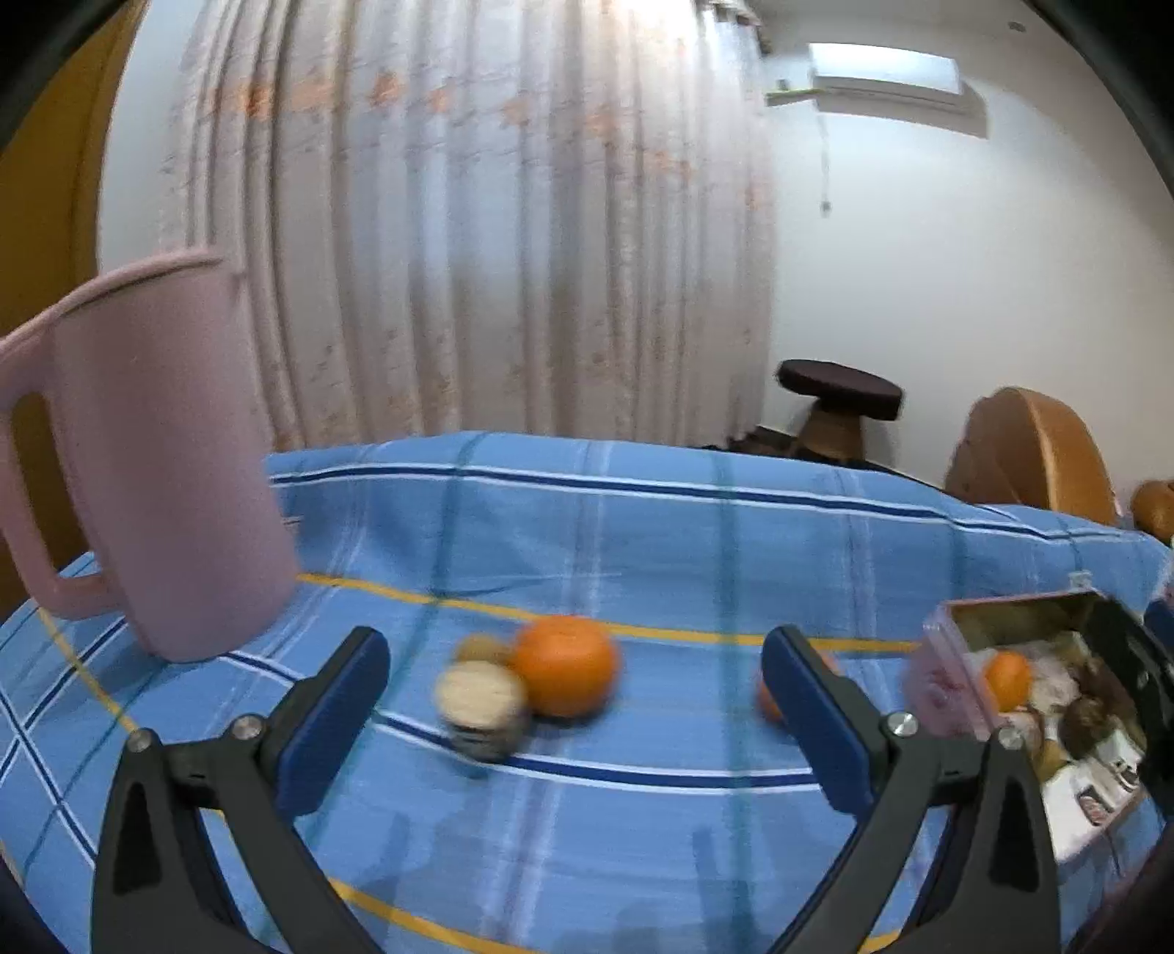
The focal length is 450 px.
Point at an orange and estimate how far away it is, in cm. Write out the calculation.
Position in the image: (564, 660)
Endpoints: (510, 663), (618, 670)
Size in pixels = √((618 - 510)² + (670 - 663)²) = 108 px
Actual size ≈ 4.5 cm
Depth = focal length × actual size / size in pixels = 450 × 4.5 / 108 = 18.8 cm
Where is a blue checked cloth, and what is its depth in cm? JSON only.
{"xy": [674, 823], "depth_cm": 13.3}
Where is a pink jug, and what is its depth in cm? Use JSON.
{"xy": [193, 548], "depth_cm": 17.1}
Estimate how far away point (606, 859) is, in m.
0.122
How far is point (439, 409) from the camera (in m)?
1.016
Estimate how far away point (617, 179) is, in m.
1.090
